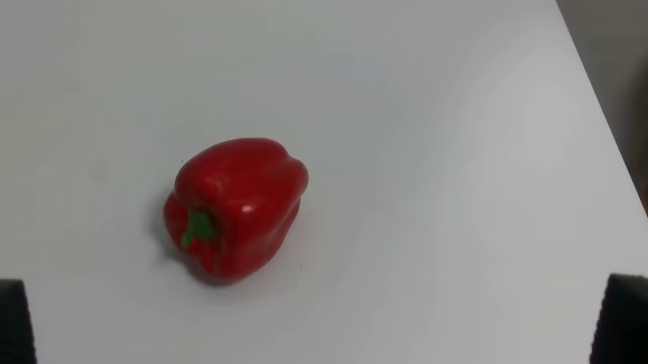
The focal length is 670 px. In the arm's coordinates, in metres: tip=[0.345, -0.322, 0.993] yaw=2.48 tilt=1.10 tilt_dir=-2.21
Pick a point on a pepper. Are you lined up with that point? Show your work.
Pepper: pixel (237, 207)
Going straight down, the gripper lands: below the image
Gap right in the image ≈ -0.047 m
Gap up in the image ≈ 0.168 m
Image right, in the arm's axes = (cos(yaw), sin(yaw)) = (cos(2.48), sin(2.48)) = (-0.789, 0.614)
Image up, in the arm's axes = (-sin(yaw), cos(yaw)) = (-0.614, -0.789)
Move = gap right · image right + gap up · image up = -0.047 · (-0.789, 0.614) + 0.168 · (-0.614, -0.789) = (-0.066, -0.161) m
New position = tip + move = (0.345, -0.322) + (-0.066, -0.161) = (0.279, -0.483) m
Length of the move = √((-0.066)² + (-0.161)²) = 0.174 m
Lined up (within 0.02 m)? 0.174 ≥ 0.02, so no
